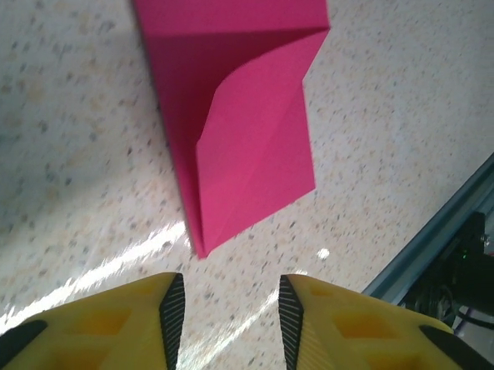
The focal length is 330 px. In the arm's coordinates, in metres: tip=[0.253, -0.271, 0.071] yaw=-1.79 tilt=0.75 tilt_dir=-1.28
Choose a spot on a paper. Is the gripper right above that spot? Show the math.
Paper: at (233, 38)
Spot straight below the gripper: (142, 233)
Gap right in the image: about 0.049 m
Gap up in the image: about 0.088 m
Image right, in the arm's axes = (cos(yaw), sin(yaw)) = (cos(-1.79), sin(-1.79)) = (-0.217, -0.976)
Image up, in the arm's axes = (-sin(yaw), cos(yaw)) = (0.976, -0.217)
Move = gap right * image right + gap up * image up = 0.049 * (-0.217, -0.976) + 0.088 * (0.976, -0.217) = (0.075, -0.067) m
Goal = tip + move = (0.253, -0.271) + (0.075, -0.067) = (0.328, -0.338) m
Distance to move = sqrt(0.075^2 + (-0.067)^2) = 0.101 m
Lined up (within 0.02 m)? 0.101 >= 0.02, so no
